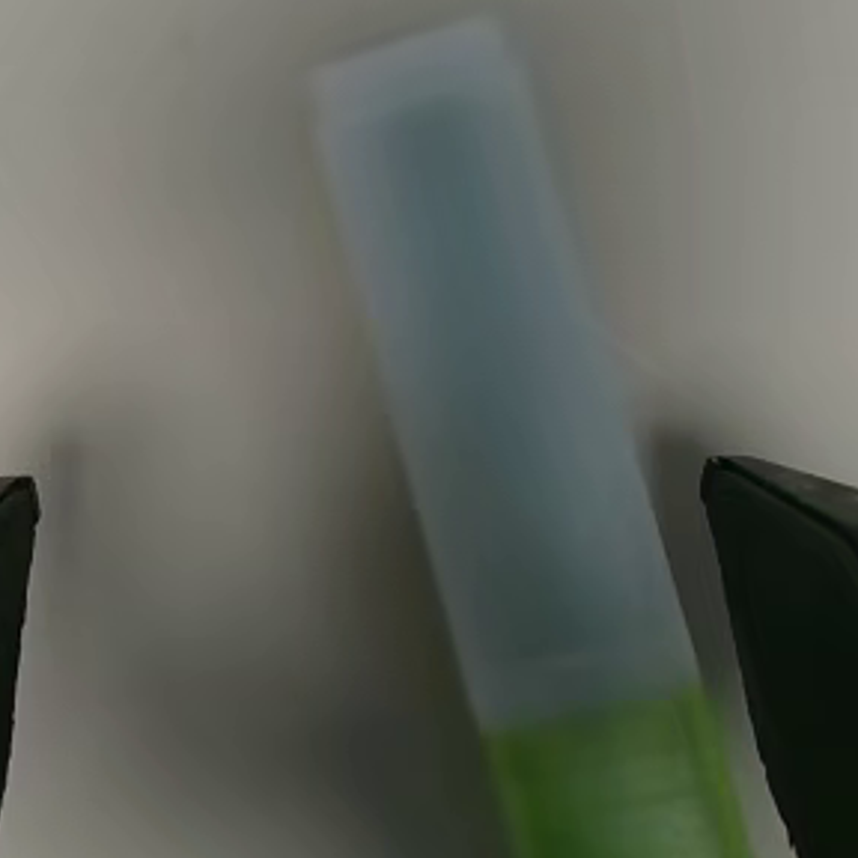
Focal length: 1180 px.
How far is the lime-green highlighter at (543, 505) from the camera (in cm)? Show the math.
Actual span: about 2.6 cm
Edges: (423, 539), (644, 478)
Span in pixels = sqrt((644 - 423)^2 + (539 - 478)^2) = 229 px
Distance from the camera = focal length * actual span / span in pixels = 1180 * 2.6 / 229 = 13.4 cm
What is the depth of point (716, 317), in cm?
13.1
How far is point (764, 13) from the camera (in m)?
0.129
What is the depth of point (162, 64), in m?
0.140
